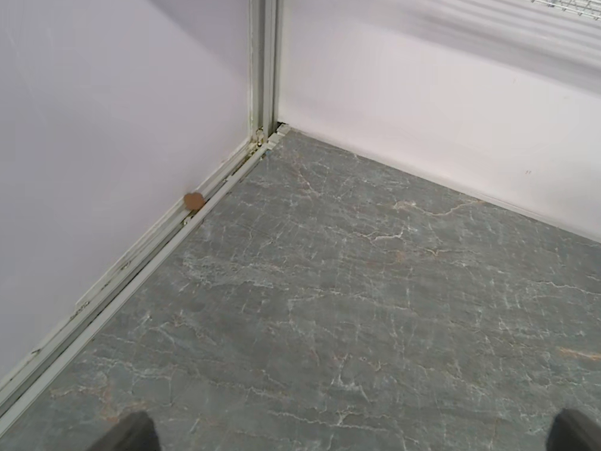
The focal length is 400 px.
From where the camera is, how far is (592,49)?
41.6 cm

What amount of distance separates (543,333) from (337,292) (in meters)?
0.217

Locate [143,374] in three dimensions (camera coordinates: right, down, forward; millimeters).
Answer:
(-125, 113, 348)

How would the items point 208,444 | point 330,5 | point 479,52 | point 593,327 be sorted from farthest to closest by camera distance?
1. point 330,5
2. point 479,52
3. point 593,327
4. point 208,444

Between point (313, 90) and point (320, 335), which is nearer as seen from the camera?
point (320, 335)

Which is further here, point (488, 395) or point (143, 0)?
point (143, 0)

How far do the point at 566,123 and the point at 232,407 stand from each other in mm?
484

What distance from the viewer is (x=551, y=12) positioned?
415 mm

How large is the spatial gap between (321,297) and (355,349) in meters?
0.061

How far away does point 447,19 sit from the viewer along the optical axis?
46.2 centimetres

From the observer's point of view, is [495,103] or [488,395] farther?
[495,103]

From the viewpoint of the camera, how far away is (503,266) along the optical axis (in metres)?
0.453

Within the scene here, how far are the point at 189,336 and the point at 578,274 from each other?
1.444ft

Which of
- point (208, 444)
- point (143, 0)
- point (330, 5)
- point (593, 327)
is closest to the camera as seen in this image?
point (208, 444)

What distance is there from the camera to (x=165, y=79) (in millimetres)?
434

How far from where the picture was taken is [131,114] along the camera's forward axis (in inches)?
16.10

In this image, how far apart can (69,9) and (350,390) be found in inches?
14.06

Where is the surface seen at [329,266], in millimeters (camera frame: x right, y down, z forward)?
(34, 41, 436)

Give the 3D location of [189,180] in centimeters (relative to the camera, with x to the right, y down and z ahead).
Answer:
(-13.7, -5.5, 52.8)

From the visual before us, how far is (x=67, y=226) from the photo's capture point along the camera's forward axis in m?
0.383

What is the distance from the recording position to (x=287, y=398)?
13.38 inches

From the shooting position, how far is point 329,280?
42.5 centimetres

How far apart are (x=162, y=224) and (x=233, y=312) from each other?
16.2 cm
